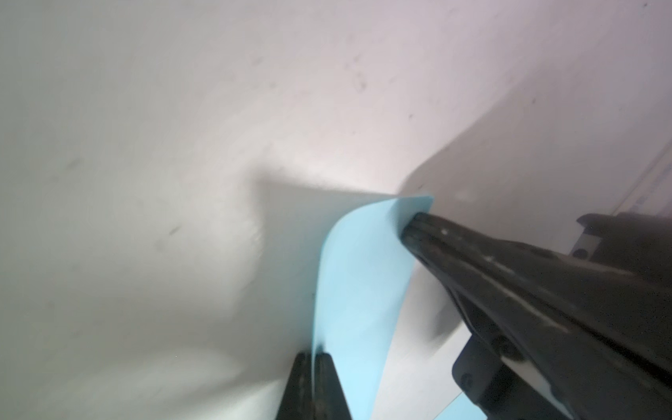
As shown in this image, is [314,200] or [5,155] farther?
[314,200]

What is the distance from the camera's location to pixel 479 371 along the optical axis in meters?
0.14

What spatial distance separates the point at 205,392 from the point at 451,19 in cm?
11.9

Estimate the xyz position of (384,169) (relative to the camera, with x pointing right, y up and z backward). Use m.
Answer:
(0.014, 0.011, -0.078)

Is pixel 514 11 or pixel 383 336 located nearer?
pixel 514 11

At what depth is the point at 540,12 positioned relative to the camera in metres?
0.09

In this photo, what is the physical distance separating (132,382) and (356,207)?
0.07 meters

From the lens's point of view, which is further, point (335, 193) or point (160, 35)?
point (335, 193)

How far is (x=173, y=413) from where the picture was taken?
7.5cm

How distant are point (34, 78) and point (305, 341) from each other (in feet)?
0.30

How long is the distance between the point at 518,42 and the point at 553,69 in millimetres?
27

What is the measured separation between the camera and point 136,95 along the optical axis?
4.3 cm

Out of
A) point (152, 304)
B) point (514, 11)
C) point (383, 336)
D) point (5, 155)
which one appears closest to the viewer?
point (5, 155)

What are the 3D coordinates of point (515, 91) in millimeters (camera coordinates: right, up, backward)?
(60, 37, -95)

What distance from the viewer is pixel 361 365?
119 millimetres

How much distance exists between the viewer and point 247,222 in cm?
6.2

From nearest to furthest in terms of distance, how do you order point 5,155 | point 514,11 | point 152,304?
point 5,155 < point 152,304 < point 514,11

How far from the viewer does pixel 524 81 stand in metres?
0.10

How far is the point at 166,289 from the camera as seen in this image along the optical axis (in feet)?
0.20

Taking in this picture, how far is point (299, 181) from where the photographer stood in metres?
0.07

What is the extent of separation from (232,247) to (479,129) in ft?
0.28

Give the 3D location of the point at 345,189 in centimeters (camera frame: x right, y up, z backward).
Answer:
(0.2, 0.5, -7.3)
